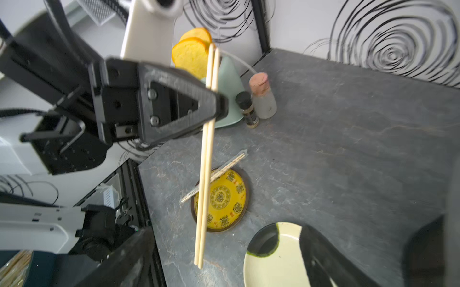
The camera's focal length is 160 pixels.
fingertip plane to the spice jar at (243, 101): 34.2 centimetres
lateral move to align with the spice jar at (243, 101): 4.2 centimetres to the right
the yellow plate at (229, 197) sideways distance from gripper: 0.7 centimetres to the right
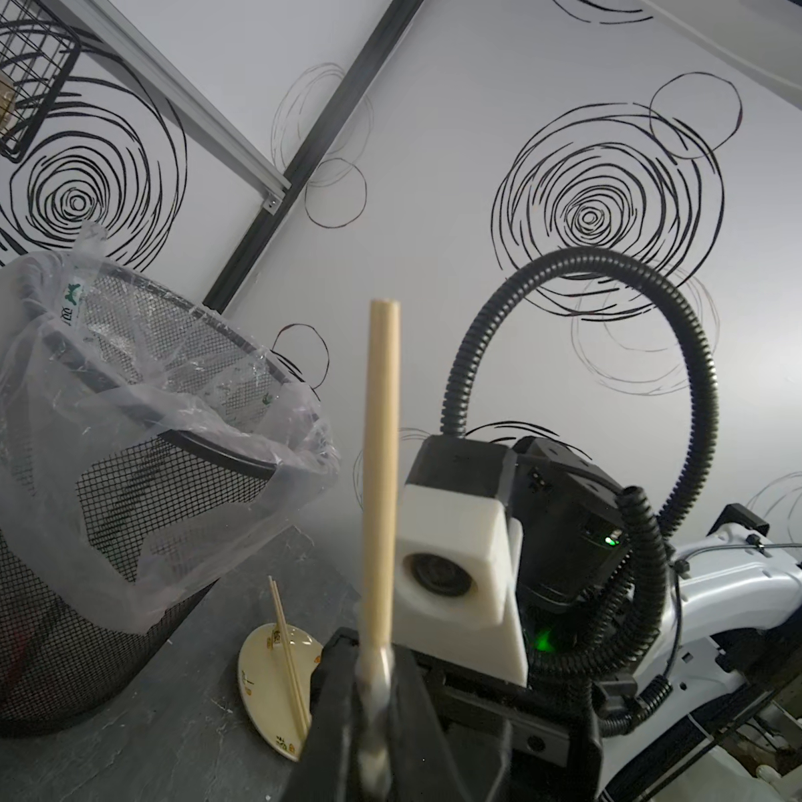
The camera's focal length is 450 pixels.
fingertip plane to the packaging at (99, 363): 14.8 centimetres
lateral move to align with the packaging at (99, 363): 13.5 centimetres to the left
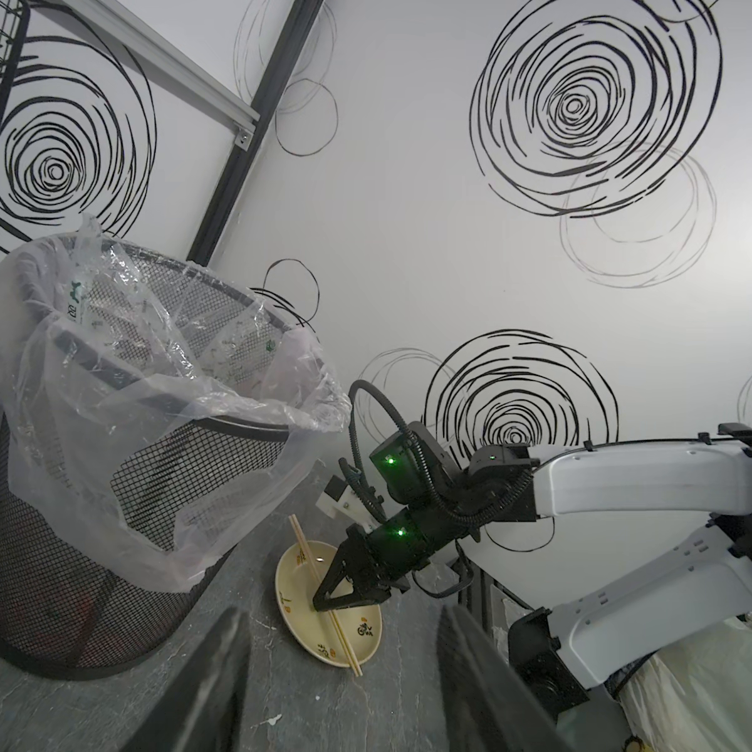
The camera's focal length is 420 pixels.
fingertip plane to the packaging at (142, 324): 28.9 centimetres
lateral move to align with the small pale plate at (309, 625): 3.6 centimetres to the left
